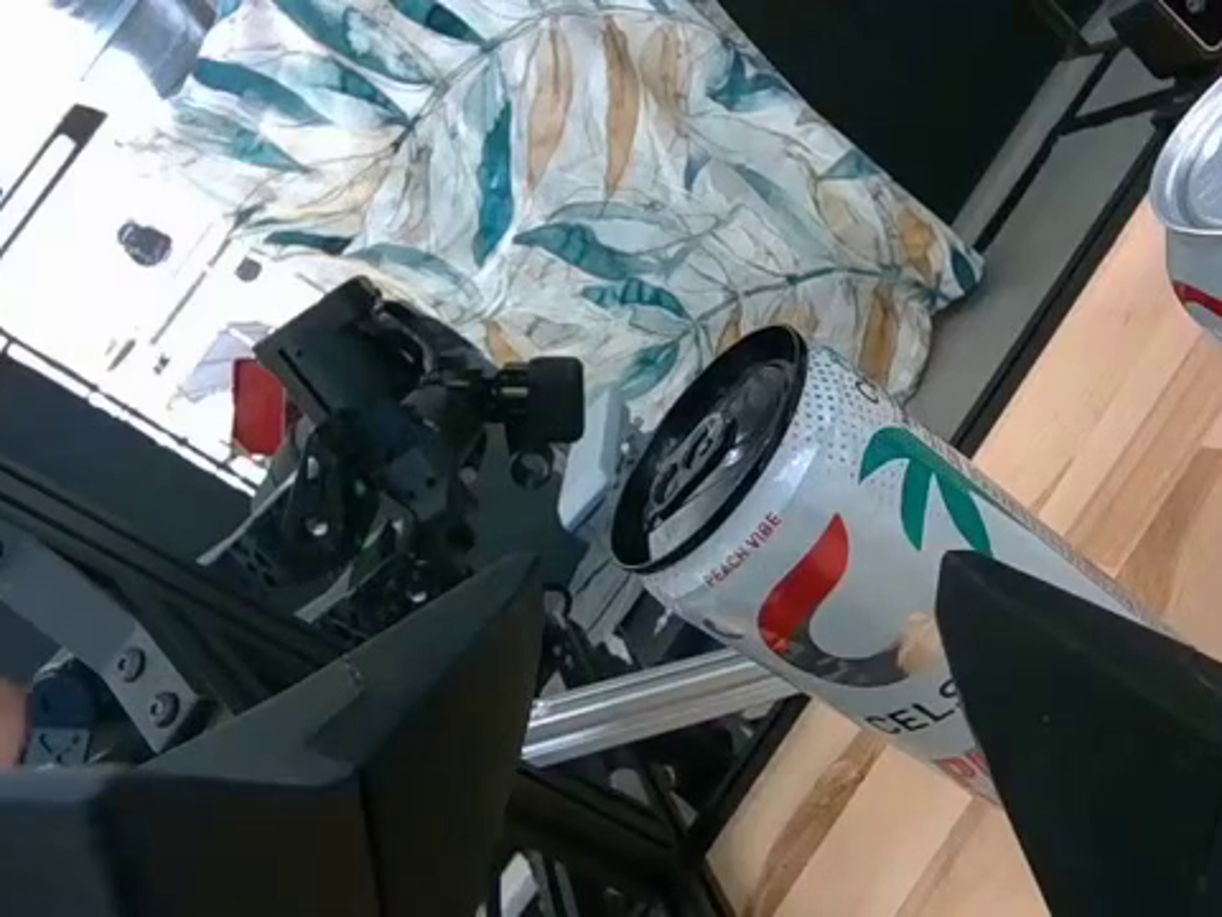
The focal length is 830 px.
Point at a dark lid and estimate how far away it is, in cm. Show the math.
Location: (698, 469)
Opposite edges: (619, 562), (799, 337)
Apparent size = sqrt((799 - 619)^2 + (562 - 337)^2) = 288 px
Real size ≈ 5.1 cm
Distance = focal length * real size / apparent size = 830 * 5.1 / 288 = 14.7 cm
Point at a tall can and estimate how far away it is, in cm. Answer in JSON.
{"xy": [800, 505], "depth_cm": 13.2}
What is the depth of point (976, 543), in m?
0.141
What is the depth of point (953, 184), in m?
2.511
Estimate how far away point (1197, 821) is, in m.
0.062
